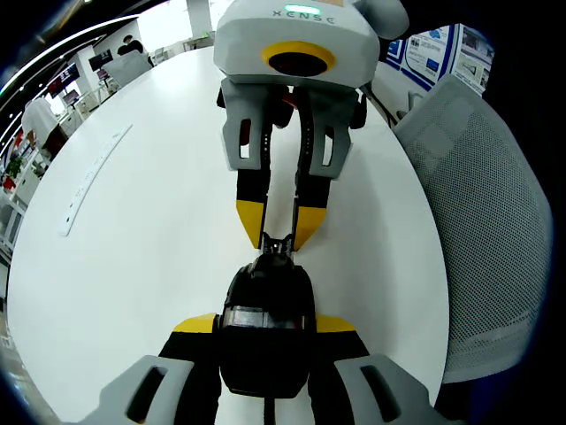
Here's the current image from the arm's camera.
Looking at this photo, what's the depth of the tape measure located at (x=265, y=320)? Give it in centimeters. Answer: 7.3 centimeters
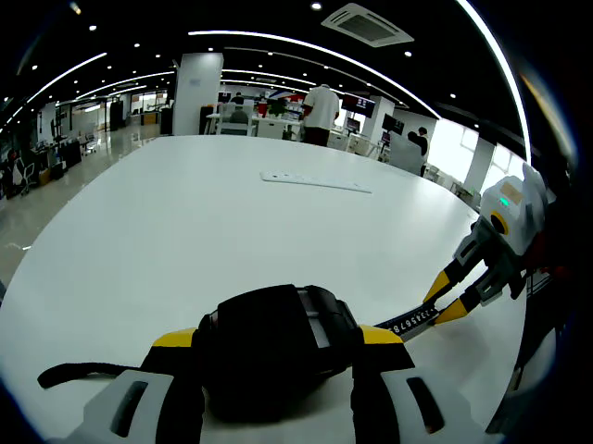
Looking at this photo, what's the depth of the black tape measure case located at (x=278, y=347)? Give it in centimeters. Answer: 6.9 centimeters
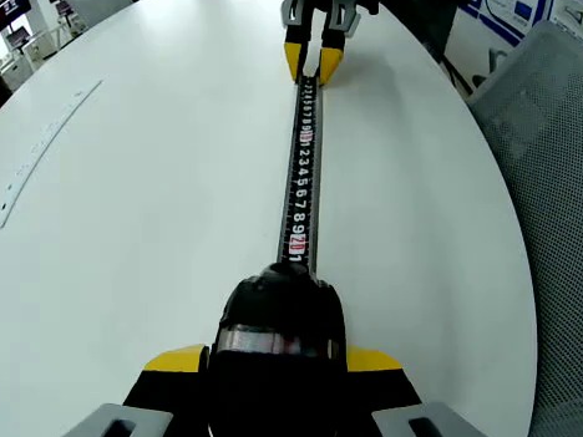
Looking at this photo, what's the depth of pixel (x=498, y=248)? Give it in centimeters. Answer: 16.7 centimeters
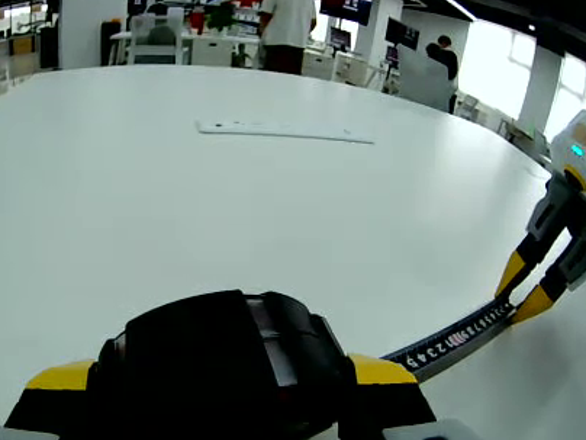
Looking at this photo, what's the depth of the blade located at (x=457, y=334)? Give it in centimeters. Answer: 18.6 centimeters
